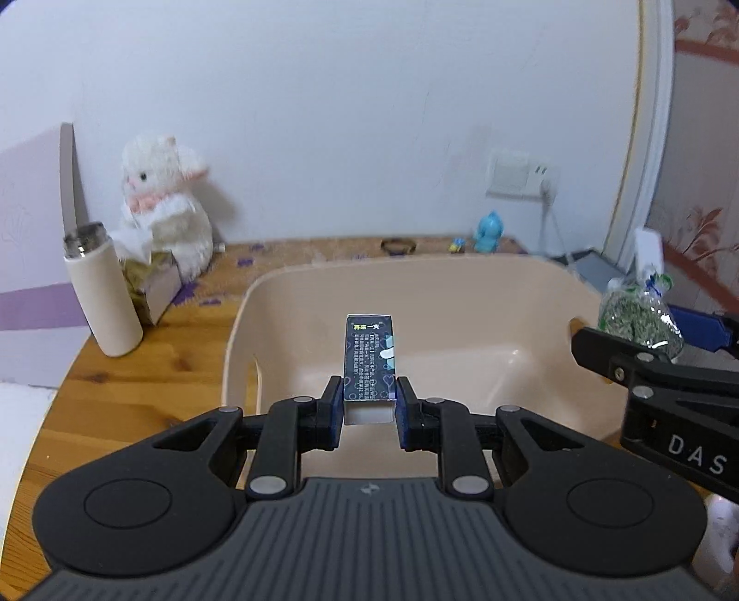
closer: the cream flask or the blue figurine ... cream flask
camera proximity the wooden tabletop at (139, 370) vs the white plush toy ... wooden tabletop
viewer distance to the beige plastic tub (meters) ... 0.318
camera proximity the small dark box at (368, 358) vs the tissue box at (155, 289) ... small dark box
